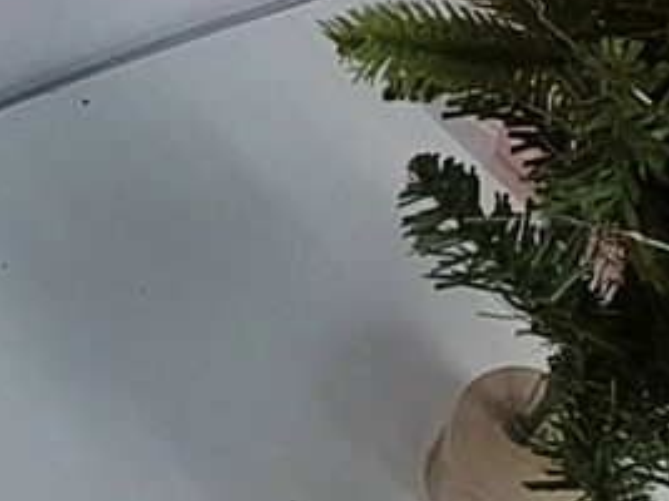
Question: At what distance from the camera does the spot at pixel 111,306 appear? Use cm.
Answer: 44.5

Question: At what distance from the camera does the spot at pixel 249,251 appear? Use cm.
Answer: 48.5

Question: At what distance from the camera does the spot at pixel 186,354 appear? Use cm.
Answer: 43.5

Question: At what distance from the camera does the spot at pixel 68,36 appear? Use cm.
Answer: 55.5

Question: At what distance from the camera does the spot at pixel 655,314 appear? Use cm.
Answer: 22.3

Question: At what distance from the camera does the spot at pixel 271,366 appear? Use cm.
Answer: 44.0

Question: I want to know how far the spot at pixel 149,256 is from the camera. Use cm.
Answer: 47.0

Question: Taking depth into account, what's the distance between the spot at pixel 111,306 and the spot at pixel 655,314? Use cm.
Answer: 30.3

